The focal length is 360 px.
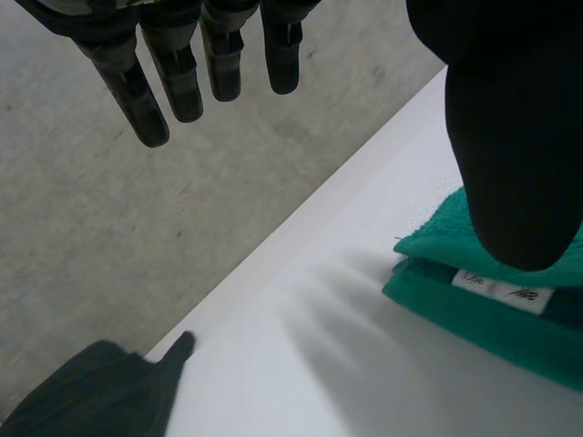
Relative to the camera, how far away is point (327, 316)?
0.260 metres

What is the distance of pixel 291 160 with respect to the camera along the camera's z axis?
581 mm

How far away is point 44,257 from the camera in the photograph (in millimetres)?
502

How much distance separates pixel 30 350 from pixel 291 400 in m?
0.484

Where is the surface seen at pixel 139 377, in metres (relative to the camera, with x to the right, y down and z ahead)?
(-0.166, 0.170, 0.386)

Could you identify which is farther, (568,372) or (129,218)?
(129,218)

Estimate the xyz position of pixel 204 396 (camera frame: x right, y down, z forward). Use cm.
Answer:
(-7.3, 14.6, 29.6)

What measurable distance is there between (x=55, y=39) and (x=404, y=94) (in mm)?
534

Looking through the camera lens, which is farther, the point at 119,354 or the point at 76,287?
the point at 76,287

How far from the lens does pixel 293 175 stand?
0.585 metres

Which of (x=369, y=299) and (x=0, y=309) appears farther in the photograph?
(x=0, y=309)

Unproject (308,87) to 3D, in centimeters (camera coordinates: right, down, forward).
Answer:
(2.6, -21.6, 57.6)

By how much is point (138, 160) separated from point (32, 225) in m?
0.168

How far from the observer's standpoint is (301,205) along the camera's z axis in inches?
23.20

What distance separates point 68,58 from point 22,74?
61mm

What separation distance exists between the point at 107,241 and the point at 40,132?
0.172m

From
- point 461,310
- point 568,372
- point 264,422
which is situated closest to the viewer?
point 568,372

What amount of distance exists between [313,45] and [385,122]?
175 millimetres

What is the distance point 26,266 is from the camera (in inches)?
19.59

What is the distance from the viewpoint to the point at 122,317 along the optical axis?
0.538 m

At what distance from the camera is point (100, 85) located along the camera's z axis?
0.498 meters

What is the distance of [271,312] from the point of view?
1.105 feet

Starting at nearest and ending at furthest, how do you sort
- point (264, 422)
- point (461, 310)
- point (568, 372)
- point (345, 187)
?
point (568, 372) < point (461, 310) < point (264, 422) < point (345, 187)
